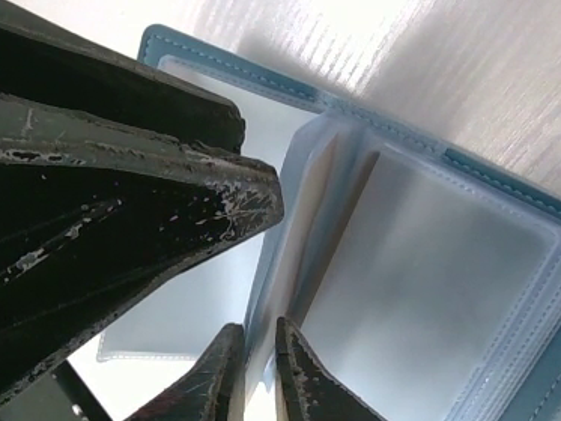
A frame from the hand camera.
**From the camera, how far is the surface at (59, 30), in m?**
About 0.116 metres.

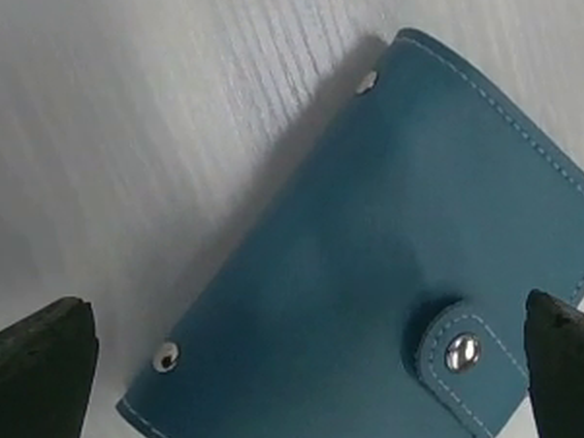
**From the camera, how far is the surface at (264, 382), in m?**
About 0.159 metres.

